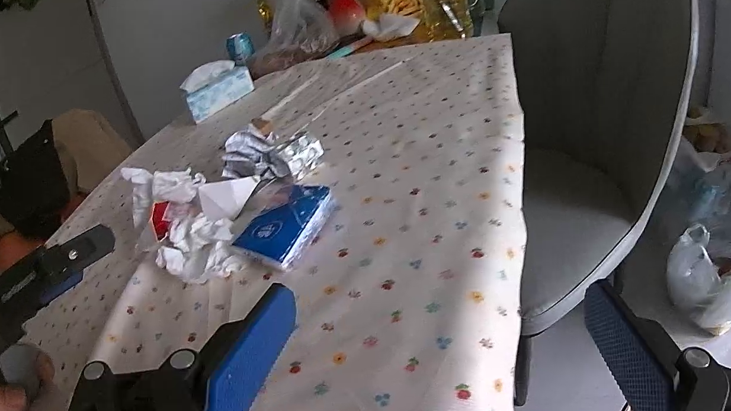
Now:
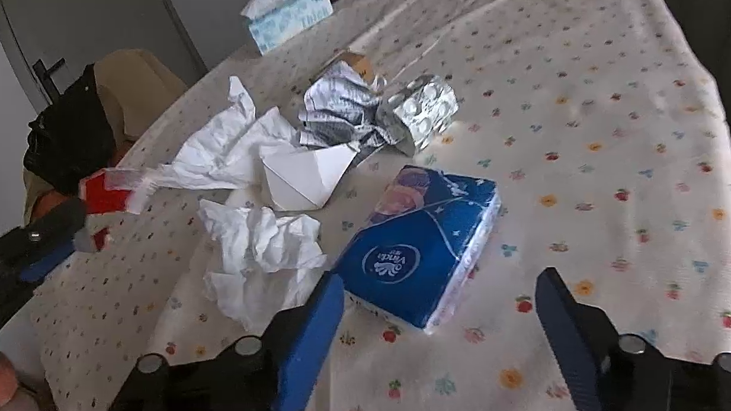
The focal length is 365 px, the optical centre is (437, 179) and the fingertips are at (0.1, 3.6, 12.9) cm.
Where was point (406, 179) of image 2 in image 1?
[281, 190]
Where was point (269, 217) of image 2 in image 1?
[201, 215]
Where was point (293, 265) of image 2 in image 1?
[214, 237]
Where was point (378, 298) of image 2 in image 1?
[258, 248]
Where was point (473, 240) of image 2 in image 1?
[313, 218]
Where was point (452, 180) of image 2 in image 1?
[306, 188]
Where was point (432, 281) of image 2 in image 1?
[287, 237]
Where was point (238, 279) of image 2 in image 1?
[180, 255]
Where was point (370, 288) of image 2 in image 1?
[254, 244]
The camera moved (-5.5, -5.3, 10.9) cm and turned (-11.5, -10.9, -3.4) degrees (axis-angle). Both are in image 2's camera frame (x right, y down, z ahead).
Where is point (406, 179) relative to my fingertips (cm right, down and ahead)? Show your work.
Match in image 1: (281, 190)
Lens distortion: small
Corrected for the turn = (281, 190) rotated by (11.5, 10.9, 3.4) degrees = (358, 111)
Parallax in y = 111 - 179 = -68 px
Pixels from centre = 111 - 179 = -68 px
Depth = (focal length · move down - pixels from centre · move ahead) / parallax = (365 · (-5.3) - (-68) · 10.9) / (-68) = (-1934.5 - (-741.2)) / (-68) = -1193.3 / (-68) = 17.5 cm
Right of the camera = (x - centre x) · depth / focal length = (406 - 437) · 17.5 / 365 = -1.5 cm
Down from the camera = (y - centre y) · depth / focal length = (179 - 179) · 17.5 / 365 = 0.0 cm
From the fingertips = (right, down, depth) - fingertips = (-1.5, 0.0, 17.5) - (0.1, 3.6, 12.9) = (-1.6, -3.6, 4.6) cm
Between the fingers? no
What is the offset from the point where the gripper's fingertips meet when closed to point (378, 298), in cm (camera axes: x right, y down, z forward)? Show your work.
Match in image 1: (258, 248)
Lens distortion: noticeable, but triangulation still works here
Corrected for the turn = (258, 248) rotated by (11.5, 10.9, 3.4) degrees = (338, 164)
Parallax in y = 164 - 298 = -134 px
Pixels from centre = 164 - 179 = -15 px
Depth = (focal length · move down - pixels from centre · move ahead) / parallax = (365 · (-5.3) - (-15) · 10.9) / (-134) = (-1934.5 - (-163.5)) / (-134) = -1771 / (-134) = 13.2 cm
Right of the camera ≈ -2.3 cm
Down from the camera ≈ 4.5 cm
From the fingertips = (right, down, depth) - fingertips = (-2.3, 4.5, 13.2) - (0.1, 3.6, 12.9) = (-2.4, 0.9, 0.3) cm
Between the fingers? maybe
